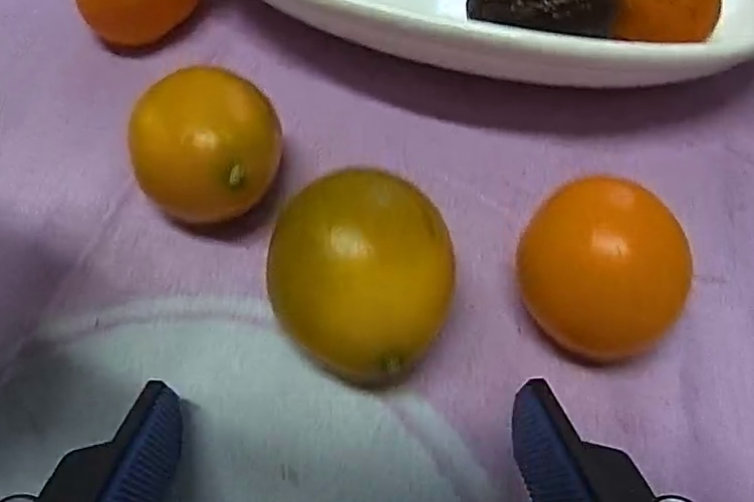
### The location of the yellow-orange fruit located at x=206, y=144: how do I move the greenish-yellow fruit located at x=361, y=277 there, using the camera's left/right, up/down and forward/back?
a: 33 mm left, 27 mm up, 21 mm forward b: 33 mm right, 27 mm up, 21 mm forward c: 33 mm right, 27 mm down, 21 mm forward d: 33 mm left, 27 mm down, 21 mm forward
a

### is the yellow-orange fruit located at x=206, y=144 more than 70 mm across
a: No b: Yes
a

